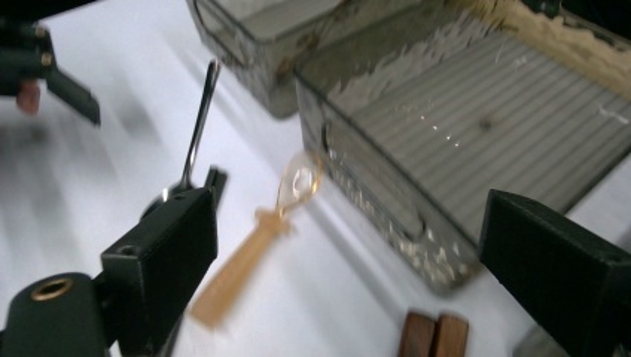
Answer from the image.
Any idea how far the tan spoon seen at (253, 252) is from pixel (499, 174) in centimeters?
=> 18.1 centimeters
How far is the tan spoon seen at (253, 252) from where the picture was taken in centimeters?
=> 20.2 centimeters
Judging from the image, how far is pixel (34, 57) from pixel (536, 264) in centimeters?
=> 28.7 centimeters
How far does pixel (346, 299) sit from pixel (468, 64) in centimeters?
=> 23.9 centimeters
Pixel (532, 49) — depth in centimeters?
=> 30.3 centimeters
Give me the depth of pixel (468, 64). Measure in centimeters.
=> 29.6 centimeters
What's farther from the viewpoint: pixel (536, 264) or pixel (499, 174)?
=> pixel (499, 174)
